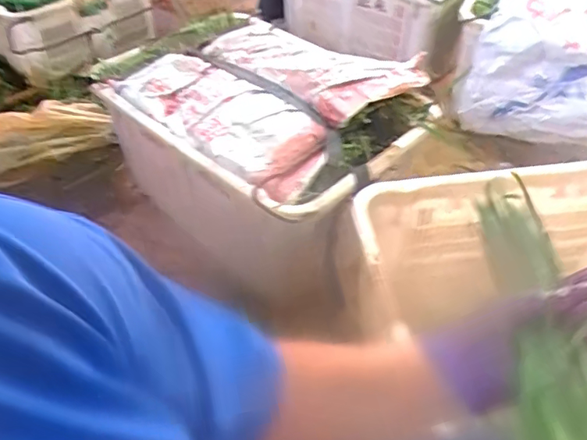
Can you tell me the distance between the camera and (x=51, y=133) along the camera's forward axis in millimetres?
1351

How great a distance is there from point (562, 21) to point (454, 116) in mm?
357

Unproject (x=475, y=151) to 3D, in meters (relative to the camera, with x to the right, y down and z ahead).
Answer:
(0.553, -0.207, 1.538)

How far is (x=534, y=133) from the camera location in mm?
1481

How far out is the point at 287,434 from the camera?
0.423 m

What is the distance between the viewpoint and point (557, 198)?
98.0cm

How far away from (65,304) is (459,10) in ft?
5.188

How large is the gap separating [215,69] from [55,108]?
0.474 m

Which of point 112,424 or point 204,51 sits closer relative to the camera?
point 112,424

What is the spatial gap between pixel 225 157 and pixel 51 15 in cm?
132.2

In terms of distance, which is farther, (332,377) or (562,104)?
(562,104)

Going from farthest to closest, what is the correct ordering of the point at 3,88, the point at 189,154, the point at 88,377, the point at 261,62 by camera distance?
the point at 3,88
the point at 261,62
the point at 189,154
the point at 88,377

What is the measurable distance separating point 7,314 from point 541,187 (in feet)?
3.177

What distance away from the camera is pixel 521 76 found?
1392mm

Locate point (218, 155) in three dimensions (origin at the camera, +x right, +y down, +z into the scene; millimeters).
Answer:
(-141, -122, 962)

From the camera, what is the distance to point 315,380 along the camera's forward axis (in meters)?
0.423

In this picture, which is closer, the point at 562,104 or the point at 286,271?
the point at 286,271

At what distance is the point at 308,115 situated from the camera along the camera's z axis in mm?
991

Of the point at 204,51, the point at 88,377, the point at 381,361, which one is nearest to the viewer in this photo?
the point at 88,377

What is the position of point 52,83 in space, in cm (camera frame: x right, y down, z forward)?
(-77.9, -44.0, 164.0)

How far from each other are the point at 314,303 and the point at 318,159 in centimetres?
34.8

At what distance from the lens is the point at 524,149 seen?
1.527 metres

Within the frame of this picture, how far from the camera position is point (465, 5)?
1.517 m
